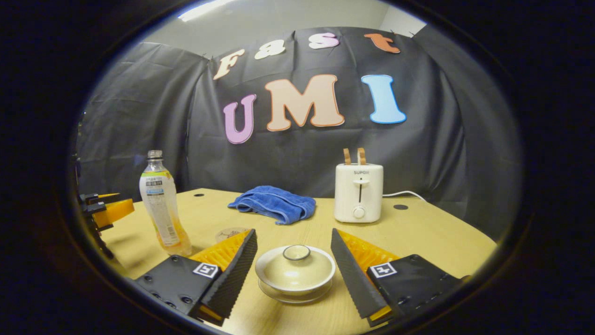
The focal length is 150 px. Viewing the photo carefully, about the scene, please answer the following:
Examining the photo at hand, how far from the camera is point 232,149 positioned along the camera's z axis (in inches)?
35.45

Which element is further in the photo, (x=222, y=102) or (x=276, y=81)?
(x=222, y=102)

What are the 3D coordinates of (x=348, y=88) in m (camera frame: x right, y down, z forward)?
(0.258, -0.458, 0.642)

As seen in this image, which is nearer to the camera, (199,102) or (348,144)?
(348,144)

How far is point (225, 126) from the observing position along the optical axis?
910 mm

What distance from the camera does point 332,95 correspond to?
66.6 centimetres

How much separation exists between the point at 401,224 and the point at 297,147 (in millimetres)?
606

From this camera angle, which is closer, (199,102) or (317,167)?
(317,167)

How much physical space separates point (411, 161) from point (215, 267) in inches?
30.22

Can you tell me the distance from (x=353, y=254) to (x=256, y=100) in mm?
947

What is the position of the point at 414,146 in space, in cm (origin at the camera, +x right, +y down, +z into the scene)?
(54.5, -11.7, 53.8)

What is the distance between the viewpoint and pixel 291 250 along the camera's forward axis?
0.456 ft

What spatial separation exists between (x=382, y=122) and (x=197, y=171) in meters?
1.236

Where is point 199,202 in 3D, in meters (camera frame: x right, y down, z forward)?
(-0.452, 0.182, 0.569)

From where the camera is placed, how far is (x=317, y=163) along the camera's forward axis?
0.732 metres

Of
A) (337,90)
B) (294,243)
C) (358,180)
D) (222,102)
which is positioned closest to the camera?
(294,243)

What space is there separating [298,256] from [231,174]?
0.889 m

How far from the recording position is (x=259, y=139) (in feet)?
2.709

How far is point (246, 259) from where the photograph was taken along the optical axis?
97 mm

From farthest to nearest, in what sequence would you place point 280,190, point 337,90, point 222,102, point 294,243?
point 222,102
point 337,90
point 280,190
point 294,243

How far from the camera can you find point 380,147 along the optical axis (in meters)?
0.613

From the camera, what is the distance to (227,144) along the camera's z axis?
3.007 feet

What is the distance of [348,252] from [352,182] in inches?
11.70
